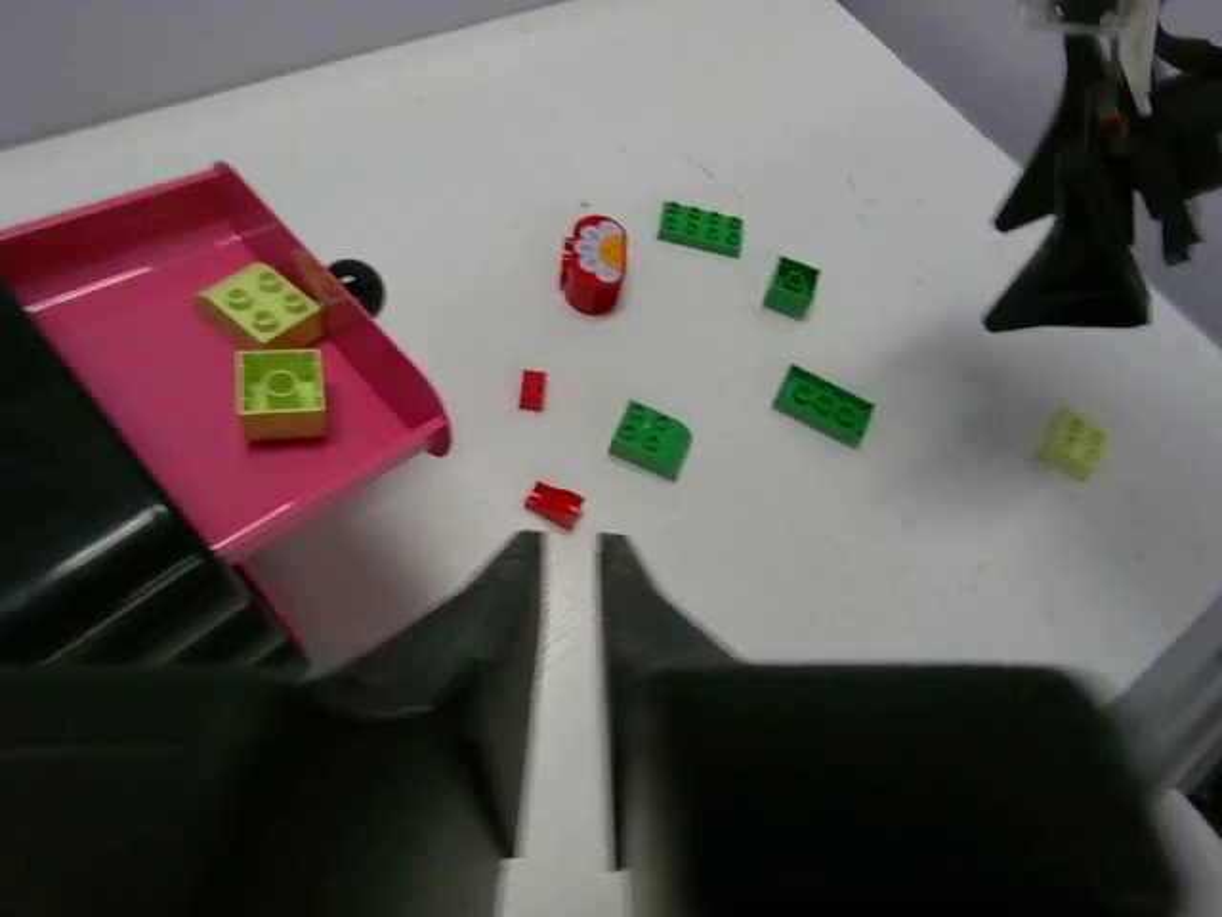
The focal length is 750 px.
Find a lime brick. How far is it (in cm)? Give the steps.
Position in the image: (281, 390)
Edges: (278, 350), (283, 438)
Size in pixels = sqrt((283 - 278)^2 + (438 - 350)^2) = 88 px
Actual size: about 3.6 cm
Distance from the camera = focal length * actual size / size in pixels = 750 * 3.6 / 88 = 30.7 cm
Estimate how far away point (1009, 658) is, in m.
0.454
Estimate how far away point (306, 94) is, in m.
0.575
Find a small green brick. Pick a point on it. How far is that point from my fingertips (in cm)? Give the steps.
Where the fingertips would meet: at (569, 550), depth: about 14.9 cm
Small green brick: at (652, 440), depth: about 46.3 cm
Forward = object depth - fingertip depth = 46.3 - 14.9 = 31.4 cm
Right of the fingertips: about 3.9 cm
Down from the fingertips: about -3.2 cm
Total distance = sqrt(forward^2 + right^2 + down^2) = sqrt(31.4^2 + 3.9^2 + (-3.2)^2) = 31.8 cm
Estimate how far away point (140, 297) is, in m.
0.323
